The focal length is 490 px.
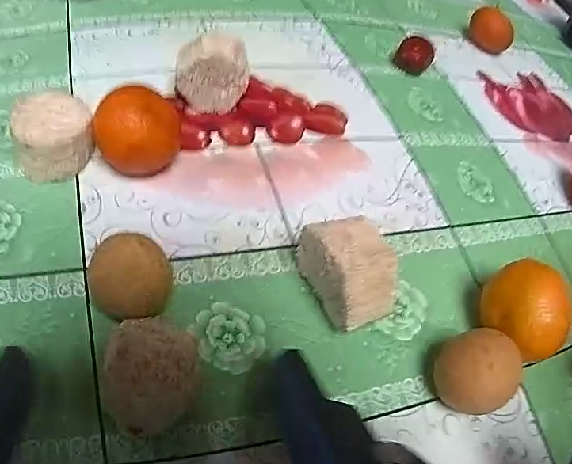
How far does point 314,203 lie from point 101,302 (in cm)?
8.5

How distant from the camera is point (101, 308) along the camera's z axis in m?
0.125

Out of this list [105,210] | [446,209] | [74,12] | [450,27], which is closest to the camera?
[105,210]

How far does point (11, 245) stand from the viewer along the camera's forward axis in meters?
0.136

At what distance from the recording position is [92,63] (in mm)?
197

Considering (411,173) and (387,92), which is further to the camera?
(387,92)

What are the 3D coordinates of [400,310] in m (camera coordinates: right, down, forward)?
(0.039, 0.025, 0.159)

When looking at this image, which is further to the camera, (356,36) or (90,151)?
(356,36)

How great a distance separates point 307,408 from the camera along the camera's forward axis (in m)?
0.097

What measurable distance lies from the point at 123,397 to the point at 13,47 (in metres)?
0.182

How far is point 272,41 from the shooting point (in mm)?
236

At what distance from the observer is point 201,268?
0.492 ft

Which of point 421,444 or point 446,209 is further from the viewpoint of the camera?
point 446,209

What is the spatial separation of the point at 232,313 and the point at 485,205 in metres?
0.124

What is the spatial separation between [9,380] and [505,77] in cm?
31.1

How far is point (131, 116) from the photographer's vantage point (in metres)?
0.146

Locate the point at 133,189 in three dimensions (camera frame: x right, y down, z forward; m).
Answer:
(-0.052, -0.015, 0.161)

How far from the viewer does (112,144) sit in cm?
14.7

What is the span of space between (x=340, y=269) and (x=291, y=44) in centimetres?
14.9

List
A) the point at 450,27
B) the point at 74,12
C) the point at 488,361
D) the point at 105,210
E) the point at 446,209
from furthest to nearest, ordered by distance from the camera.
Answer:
the point at 450,27 → the point at 74,12 → the point at 446,209 → the point at 105,210 → the point at 488,361

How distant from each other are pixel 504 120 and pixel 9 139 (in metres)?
0.247

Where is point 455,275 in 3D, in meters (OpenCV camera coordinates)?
(0.064, 0.015, 0.174)

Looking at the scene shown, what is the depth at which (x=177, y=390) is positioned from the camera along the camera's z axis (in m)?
0.109
